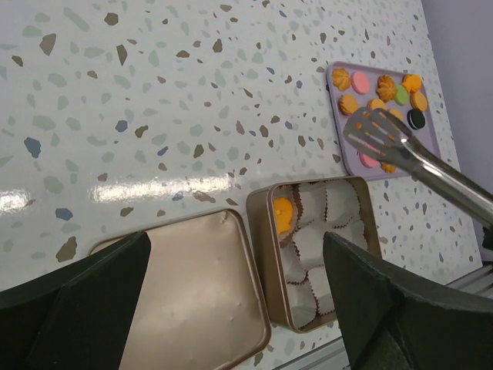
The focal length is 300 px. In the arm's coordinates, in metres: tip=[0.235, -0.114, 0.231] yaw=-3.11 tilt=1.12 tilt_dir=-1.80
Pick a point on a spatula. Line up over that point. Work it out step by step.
Spatula: pixel (379, 135)
Going straight down, the gripper lands at: (147, 245)
Gap right in the image ≈ 0.189 m
Gap up in the image ≈ 0.109 m
Image right, in the arm's axes = (cos(yaw), sin(yaw)) = (cos(-3.11), sin(-3.11)) = (-1.000, -0.032)
Image up, in the arm's axes = (-sin(yaw), cos(yaw)) = (0.032, -1.000)
Move = gap right · image right + gap up · image up = 0.189 · (-1.000, -0.032) + 0.109 · (0.032, -1.000) = (-0.186, -0.115) m
New position = tip + move = (0.235, -0.114) + (-0.186, -0.115) = (0.049, -0.229) m
Distance to move = √((-0.186)² + (-0.115)²) = 0.219 m
Lined up before the move (within 0.02 m)? 0.219 ≥ 0.02, so no
